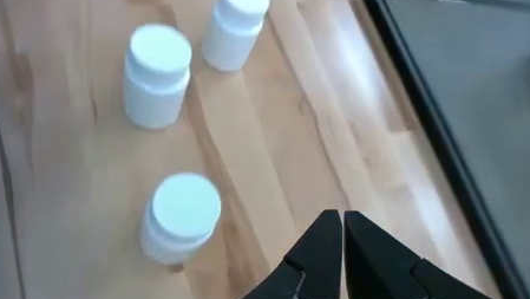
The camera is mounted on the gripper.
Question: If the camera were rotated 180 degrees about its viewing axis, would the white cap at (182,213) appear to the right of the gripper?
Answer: Yes.

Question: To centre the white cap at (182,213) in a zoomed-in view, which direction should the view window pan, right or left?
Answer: Left.

